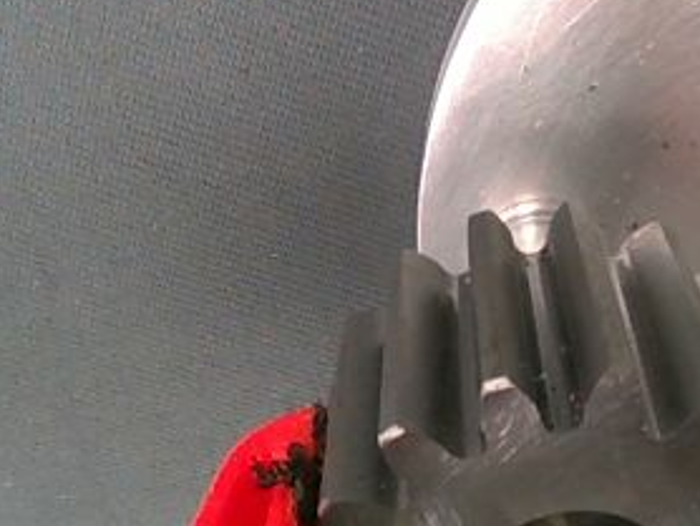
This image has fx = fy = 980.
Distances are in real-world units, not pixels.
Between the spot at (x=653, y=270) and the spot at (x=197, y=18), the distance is 6.1 cm.
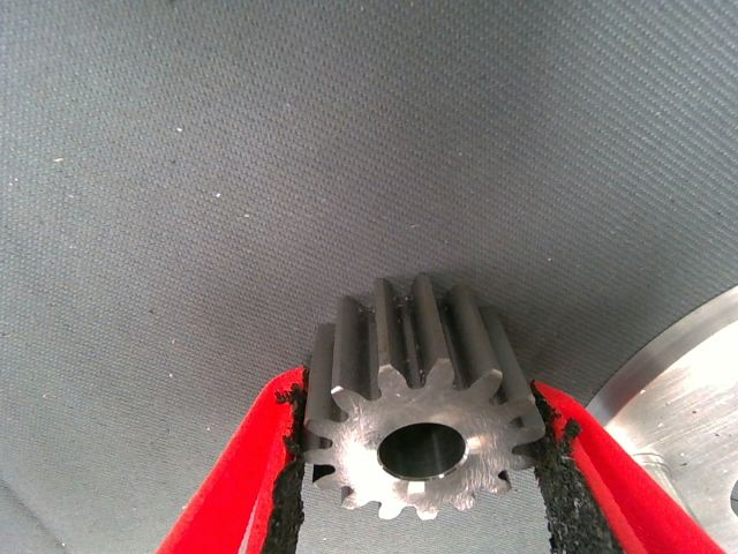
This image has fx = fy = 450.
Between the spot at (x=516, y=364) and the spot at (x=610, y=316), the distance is 2.9 cm.
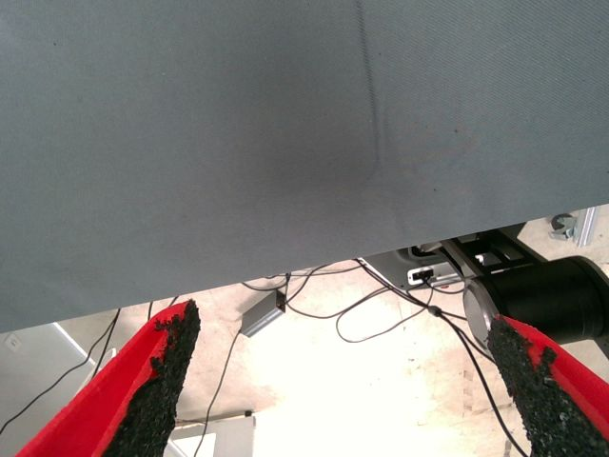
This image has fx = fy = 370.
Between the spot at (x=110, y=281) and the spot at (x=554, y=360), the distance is 26.1 cm.
